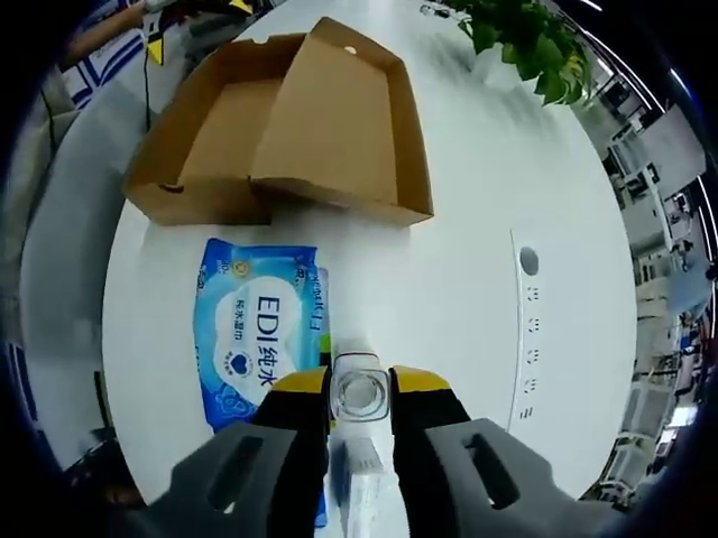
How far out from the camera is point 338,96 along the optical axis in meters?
0.22

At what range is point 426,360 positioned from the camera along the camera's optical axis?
22.0cm

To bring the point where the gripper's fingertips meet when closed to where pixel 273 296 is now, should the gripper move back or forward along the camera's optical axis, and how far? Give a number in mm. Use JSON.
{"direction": "forward", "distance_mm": 55}

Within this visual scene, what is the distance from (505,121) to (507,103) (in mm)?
98

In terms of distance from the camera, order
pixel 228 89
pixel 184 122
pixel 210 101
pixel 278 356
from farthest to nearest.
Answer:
pixel 228 89 → pixel 210 101 → pixel 184 122 → pixel 278 356

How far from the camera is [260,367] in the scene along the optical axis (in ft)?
0.54

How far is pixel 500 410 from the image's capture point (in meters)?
0.21

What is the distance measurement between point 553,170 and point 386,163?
1.229 ft

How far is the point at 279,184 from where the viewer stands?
0.16 metres

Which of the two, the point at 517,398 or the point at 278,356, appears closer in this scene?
the point at 278,356

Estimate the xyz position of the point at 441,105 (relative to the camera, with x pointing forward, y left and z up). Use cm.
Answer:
(31.7, -13.7, 26.8)

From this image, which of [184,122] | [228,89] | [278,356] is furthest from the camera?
[228,89]

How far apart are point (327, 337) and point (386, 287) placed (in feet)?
0.25

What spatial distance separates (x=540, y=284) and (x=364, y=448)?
299 mm

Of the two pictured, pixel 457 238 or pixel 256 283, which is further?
pixel 457 238

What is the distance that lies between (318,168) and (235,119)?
0.21 metres

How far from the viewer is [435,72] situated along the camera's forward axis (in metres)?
0.35

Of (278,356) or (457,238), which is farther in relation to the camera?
(457,238)

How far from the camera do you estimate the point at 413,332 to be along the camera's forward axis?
0.740 feet

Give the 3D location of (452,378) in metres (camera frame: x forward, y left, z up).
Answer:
(0.218, -0.099, -0.122)

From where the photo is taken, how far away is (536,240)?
275 millimetres

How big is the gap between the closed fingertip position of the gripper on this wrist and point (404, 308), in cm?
10.8

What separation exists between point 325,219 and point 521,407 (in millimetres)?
344

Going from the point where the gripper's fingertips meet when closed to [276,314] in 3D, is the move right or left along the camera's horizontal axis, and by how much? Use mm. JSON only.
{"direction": "left", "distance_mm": 79}

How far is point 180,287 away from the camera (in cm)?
20.6

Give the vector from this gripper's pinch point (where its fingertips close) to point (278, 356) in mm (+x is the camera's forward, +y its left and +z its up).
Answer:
(43, 76, -19)

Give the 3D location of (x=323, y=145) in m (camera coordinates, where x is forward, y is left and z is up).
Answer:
(0.195, 0.033, 0.109)
